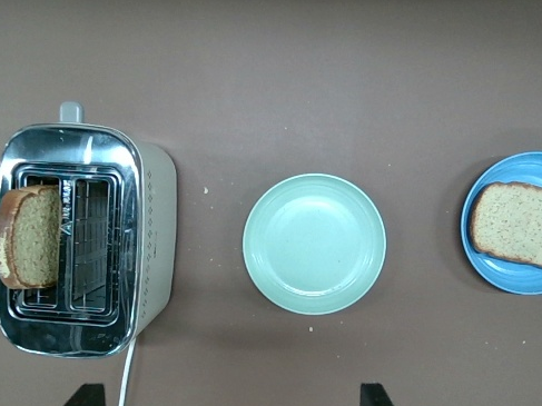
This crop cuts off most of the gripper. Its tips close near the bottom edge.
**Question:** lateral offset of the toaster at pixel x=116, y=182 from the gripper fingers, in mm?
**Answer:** Left by 140 mm.

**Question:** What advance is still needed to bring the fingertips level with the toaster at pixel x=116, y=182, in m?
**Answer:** 0.285 m.

